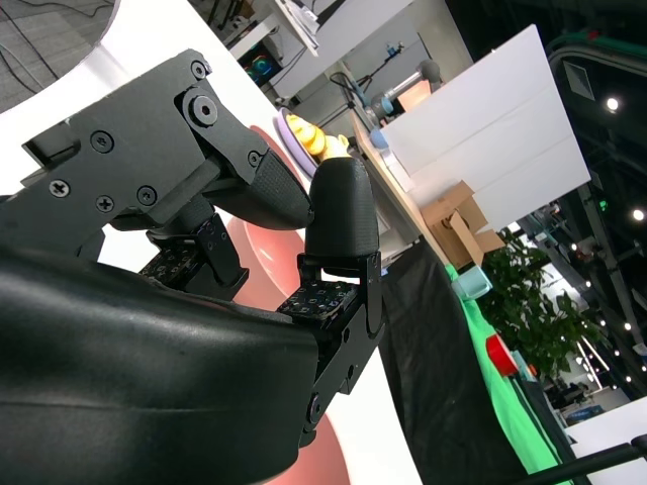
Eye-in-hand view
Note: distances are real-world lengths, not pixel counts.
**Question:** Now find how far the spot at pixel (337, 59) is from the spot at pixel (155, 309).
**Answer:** I'd say 3.26 metres.

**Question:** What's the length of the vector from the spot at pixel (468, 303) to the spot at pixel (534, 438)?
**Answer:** Around 0.39 metres.

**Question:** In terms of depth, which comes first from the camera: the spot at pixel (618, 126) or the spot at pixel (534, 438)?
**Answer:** Should be the spot at pixel (534, 438).

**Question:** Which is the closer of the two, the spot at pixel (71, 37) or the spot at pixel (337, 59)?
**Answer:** That would be the spot at pixel (71, 37).

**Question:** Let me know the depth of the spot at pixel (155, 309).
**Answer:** That's 0.06 metres.

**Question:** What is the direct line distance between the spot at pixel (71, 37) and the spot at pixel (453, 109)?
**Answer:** Roughly 1.69 metres in a straight line.

